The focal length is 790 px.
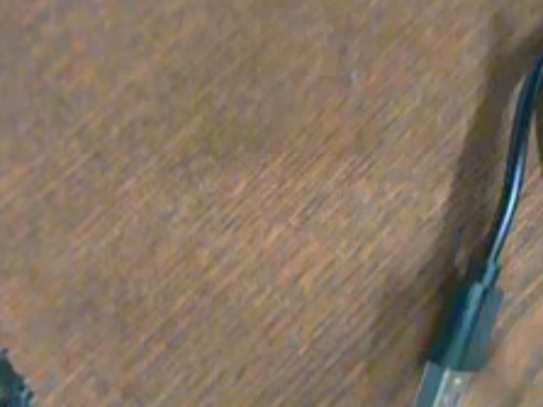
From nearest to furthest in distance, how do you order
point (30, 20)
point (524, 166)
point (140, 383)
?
point (524, 166) → point (140, 383) → point (30, 20)

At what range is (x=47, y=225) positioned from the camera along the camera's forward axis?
18.3 centimetres

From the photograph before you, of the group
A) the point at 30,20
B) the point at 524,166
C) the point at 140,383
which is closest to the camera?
the point at 524,166

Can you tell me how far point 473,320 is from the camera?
0.141 metres

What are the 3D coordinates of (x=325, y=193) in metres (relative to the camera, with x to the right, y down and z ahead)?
(0.012, -0.002, 0.166)

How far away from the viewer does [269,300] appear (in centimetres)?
16.6

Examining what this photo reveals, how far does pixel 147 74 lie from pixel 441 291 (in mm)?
81

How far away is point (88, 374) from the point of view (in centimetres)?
17.4

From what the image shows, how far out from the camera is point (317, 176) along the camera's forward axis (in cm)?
16.7

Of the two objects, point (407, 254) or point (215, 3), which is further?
point (215, 3)

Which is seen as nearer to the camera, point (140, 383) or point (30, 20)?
point (140, 383)

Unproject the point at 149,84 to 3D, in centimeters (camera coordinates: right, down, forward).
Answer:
(-2.6, -2.7, 18.1)

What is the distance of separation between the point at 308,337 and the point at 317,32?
0.064 m

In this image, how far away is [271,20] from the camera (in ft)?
0.575

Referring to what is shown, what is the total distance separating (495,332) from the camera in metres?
0.151

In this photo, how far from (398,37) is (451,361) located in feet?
0.226

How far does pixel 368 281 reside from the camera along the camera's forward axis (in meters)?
0.160

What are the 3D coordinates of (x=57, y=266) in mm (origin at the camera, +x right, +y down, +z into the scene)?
(-44, 13, 180)

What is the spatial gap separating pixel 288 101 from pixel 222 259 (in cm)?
3.6

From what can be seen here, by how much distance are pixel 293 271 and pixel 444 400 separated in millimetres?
41

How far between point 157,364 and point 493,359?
6.8 centimetres

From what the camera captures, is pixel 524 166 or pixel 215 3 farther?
pixel 215 3

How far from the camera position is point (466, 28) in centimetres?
16.2
